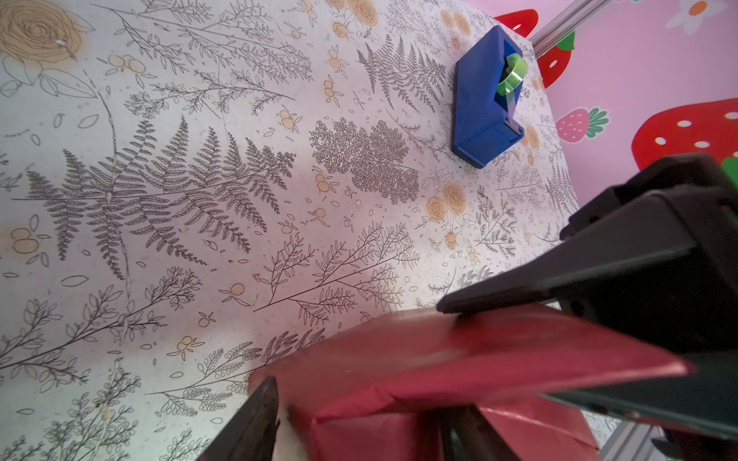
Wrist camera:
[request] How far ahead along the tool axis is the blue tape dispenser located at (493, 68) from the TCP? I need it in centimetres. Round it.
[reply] About 31 cm
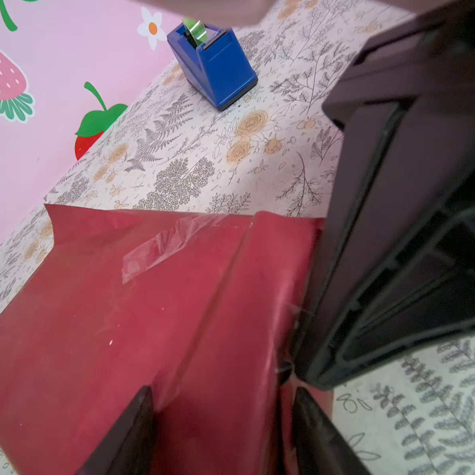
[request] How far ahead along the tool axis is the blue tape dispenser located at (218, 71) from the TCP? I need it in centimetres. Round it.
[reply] About 31 cm
